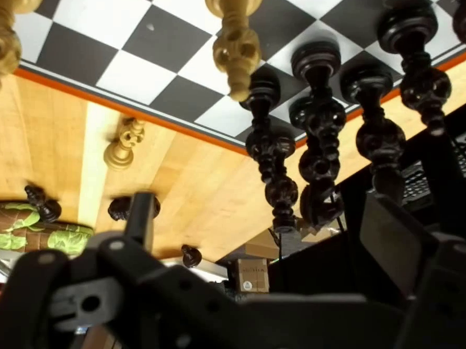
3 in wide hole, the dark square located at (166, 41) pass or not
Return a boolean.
True
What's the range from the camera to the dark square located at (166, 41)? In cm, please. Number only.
22.0
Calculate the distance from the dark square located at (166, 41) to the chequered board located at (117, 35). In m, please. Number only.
0.028
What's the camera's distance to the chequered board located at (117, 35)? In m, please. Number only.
0.217
